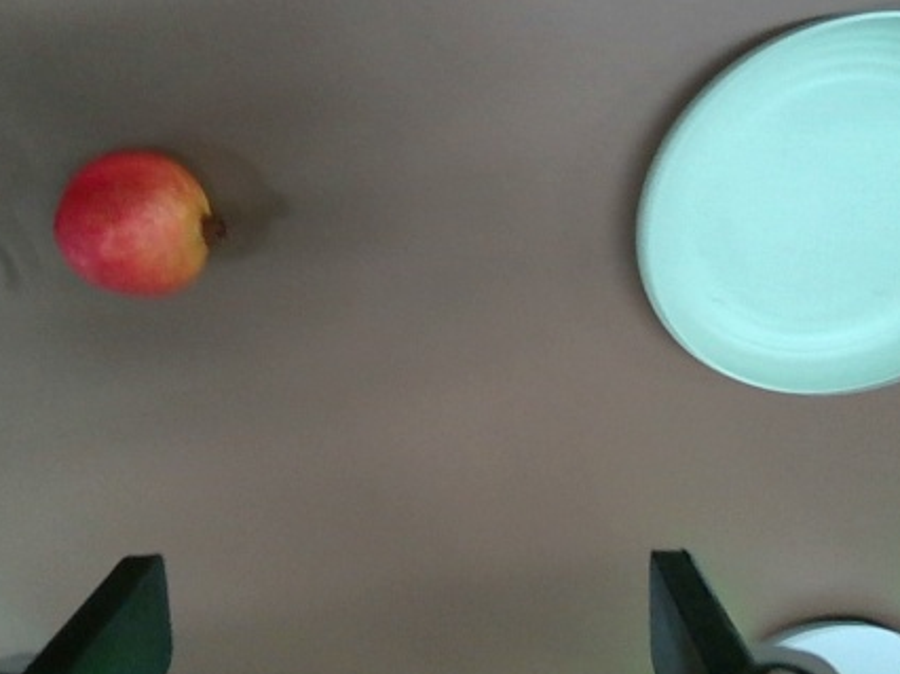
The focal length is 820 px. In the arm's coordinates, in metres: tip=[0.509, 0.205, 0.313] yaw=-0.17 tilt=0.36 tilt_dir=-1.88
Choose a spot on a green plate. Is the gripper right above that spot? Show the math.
Green plate: at (860, 203)
Where the gripper would land: (465, 114)
Gap right in the picture: about 0.222 m
Gap up in the picture: about -0.050 m
Picture right, in the arm's axes = (cos(yaw), sin(yaw)) = (cos(-0.17), sin(-0.17)) = (0.986, -0.169)
Picture up, in the arm's axes = (-sin(yaw), cos(yaw)) = (0.169, 0.986)
Move = gap right * picture right + gap up * picture up = 0.222 * (0.986, -0.169) + (-0.050) * (0.169, 0.986) = (0.210, -0.087) m
Goal = tip + move = (0.509, 0.205) + (0.210, -0.087) = (0.719, 0.118) m
Length of the move = sqrt(0.210^2 + (-0.087)^2) = 0.227 m
Lined up (within 0.02 m)? 0.227 >= 0.02, so no
